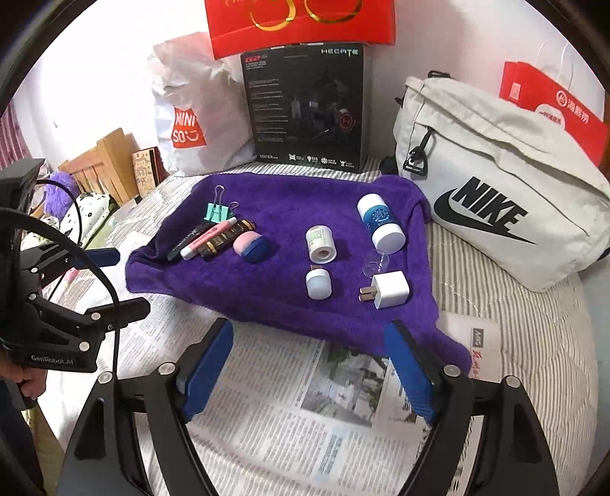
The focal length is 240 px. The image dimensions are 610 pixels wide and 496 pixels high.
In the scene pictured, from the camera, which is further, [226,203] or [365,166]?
[365,166]

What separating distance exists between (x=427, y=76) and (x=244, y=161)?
1.285 feet

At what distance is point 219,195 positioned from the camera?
349 millimetres

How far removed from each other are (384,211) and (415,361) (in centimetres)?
20.9

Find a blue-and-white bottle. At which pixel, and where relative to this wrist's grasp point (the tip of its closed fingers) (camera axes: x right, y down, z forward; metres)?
(380,222), offset (0.076, -0.077, 0.119)

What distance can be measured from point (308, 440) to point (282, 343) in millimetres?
91

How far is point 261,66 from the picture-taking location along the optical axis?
0.941 feet

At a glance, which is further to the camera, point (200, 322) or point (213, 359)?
point (200, 322)

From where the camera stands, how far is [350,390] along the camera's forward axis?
0.172 m

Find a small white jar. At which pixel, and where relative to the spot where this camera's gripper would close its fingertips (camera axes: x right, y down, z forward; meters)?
(321, 244), offset (0.011, -0.052, 0.109)

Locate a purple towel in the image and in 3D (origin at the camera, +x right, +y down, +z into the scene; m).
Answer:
(275, 198), at (-0.052, -0.090, 0.340)

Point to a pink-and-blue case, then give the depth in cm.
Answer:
(251, 244), 25.6 cm

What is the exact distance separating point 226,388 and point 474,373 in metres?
0.224

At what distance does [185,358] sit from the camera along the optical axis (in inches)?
2.98

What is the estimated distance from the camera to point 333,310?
0.714 feet

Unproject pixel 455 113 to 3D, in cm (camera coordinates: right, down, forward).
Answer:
(17.7, -17.7, 20.4)

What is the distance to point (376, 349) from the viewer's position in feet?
0.603

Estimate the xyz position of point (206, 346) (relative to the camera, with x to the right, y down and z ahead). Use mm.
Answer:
(-42, 35, 84)

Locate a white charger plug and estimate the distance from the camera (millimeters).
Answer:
(389, 289), 199 millimeters

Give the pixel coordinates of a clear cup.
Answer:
[376, 263]

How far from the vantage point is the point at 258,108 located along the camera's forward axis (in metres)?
0.355

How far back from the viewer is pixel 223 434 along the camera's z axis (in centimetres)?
14.5

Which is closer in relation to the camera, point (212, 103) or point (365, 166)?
point (212, 103)
